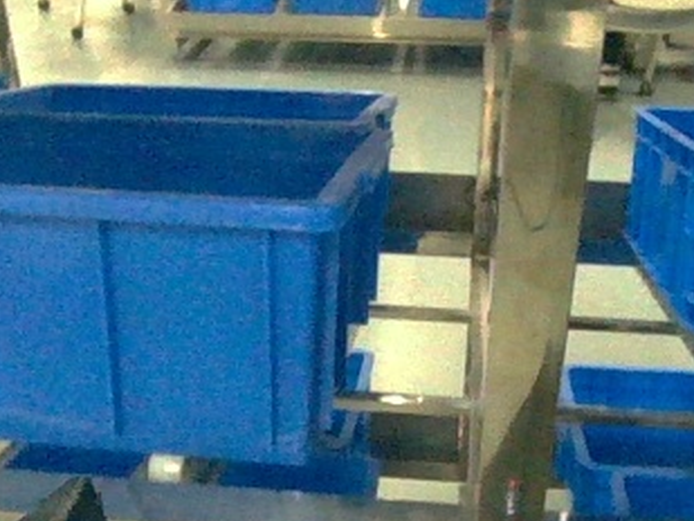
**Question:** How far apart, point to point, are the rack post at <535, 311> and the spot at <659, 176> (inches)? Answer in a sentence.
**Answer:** Going straight from the rack post at <535, 311> to the spot at <659, 176> covers 24.7 inches.

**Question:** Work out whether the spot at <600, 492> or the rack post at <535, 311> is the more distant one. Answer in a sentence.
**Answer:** Of the spot at <600, 492> and the rack post at <535, 311>, the more remote from the camera is the spot at <600, 492>.

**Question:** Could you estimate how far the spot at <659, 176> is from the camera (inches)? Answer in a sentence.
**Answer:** Seen from the camera, the spot at <659, 176> lies at a depth of 38.9 inches.

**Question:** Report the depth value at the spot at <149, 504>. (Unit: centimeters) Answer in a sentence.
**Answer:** Along the camera's viewing axis, the spot at <149, 504> is 55.2 centimeters out.

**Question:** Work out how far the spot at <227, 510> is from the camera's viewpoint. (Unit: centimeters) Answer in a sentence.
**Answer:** In camera coordinates, the spot at <227, 510> has a depth of 54.4 centimeters.

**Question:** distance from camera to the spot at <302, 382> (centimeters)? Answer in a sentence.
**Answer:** In this image, the depth of the spot at <302, 382> is roughly 55.5 centimeters.

